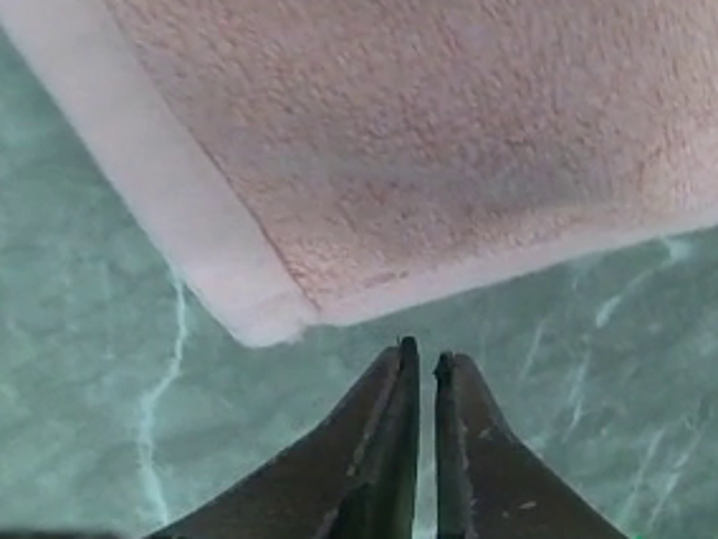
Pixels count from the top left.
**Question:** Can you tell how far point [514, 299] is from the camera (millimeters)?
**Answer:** It's about 183 mm away.

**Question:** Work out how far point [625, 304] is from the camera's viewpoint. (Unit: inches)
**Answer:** Estimated at 7.4 in.

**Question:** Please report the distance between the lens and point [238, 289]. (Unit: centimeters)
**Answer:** Close to 17.5 cm.

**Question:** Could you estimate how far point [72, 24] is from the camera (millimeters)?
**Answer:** I'd estimate 140 mm.

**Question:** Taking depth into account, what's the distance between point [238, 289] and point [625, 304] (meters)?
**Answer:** Roughly 0.073 m.

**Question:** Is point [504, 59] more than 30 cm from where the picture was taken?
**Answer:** no

